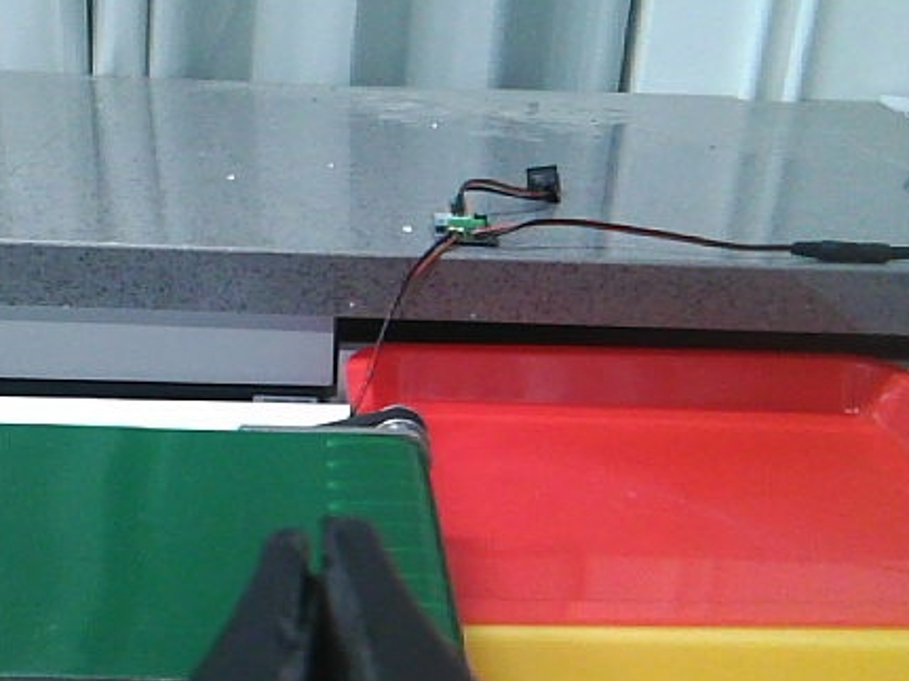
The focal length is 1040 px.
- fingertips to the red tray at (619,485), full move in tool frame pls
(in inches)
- Right: 5.9 inches / down: 7.5 inches / forward: 14.5 inches.
